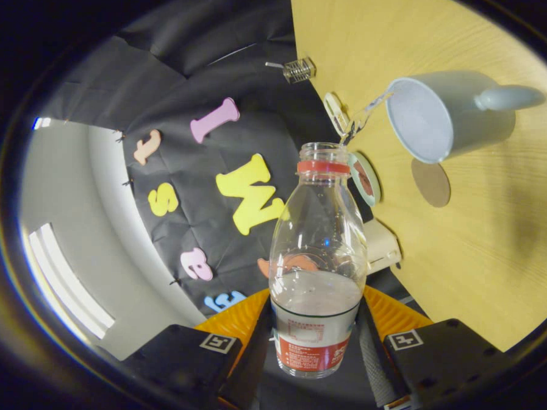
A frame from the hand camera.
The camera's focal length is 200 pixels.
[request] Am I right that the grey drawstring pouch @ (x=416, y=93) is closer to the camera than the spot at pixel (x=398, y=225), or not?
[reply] not in this picture
